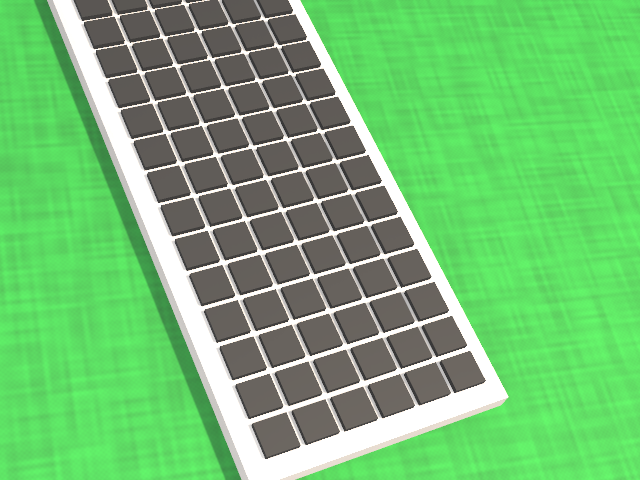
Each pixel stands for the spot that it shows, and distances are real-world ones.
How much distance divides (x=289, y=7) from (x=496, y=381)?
0.231m

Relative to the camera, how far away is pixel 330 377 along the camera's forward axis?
499 mm

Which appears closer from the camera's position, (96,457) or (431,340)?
(96,457)

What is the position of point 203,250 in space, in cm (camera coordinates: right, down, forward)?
(-5.4, 0.5, 51.7)

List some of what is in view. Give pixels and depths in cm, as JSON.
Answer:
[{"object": "keyboard", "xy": [275, 231], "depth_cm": 53.1}]

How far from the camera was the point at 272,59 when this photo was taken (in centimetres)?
58.5

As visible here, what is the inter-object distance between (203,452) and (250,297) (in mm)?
73

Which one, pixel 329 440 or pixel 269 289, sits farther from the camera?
pixel 269 289

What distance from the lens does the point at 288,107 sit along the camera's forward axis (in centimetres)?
57.1

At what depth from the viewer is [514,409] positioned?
0.531 meters

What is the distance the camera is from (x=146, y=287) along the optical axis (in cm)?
52.0

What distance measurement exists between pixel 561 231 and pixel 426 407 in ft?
0.467

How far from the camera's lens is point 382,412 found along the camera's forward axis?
1.627ft

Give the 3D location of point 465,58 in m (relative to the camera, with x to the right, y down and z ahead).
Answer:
(0.083, -0.104, 0.641)

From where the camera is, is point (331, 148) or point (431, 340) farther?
point (331, 148)

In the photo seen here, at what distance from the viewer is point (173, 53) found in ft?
1.885

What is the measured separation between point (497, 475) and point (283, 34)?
25.3cm

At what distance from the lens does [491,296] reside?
1.841 feet
